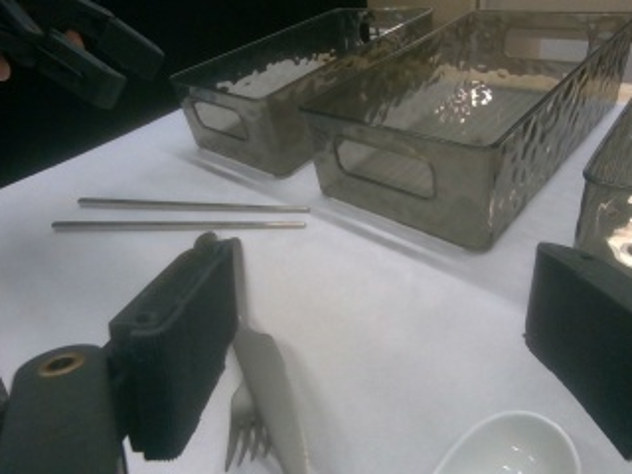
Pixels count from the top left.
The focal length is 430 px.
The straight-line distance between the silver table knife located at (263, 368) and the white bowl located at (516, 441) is 4.7 inches.
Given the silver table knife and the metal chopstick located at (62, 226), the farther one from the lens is the metal chopstick.
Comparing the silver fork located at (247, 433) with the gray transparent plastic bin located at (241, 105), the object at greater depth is the gray transparent plastic bin.
